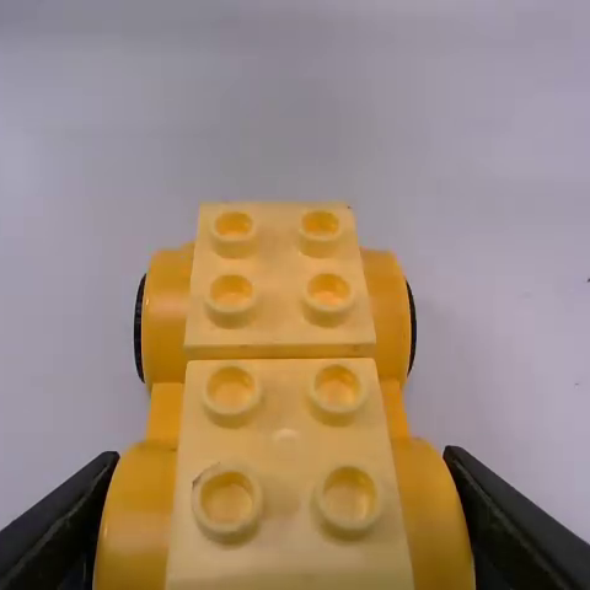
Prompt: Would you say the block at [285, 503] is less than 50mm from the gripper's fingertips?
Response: yes

